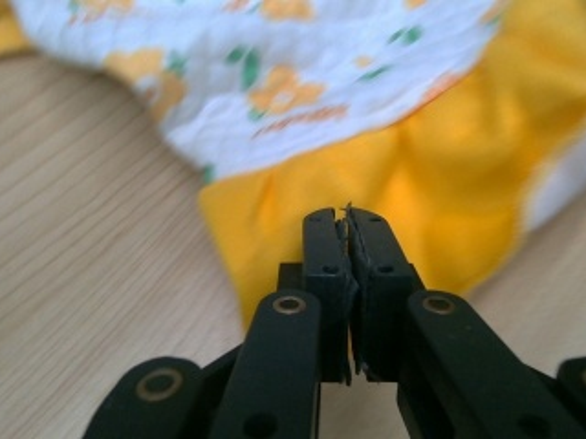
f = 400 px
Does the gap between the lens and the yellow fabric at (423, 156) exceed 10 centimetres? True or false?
True.

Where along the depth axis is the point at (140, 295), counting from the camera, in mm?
Around 132 millimetres.

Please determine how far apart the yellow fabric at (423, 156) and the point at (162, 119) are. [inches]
Approximately 3.6 inches.

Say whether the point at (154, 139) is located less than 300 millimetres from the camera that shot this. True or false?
True.

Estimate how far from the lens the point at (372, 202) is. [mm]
I'd say 123 millimetres.

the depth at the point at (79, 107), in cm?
The depth is 16.2 centimetres.

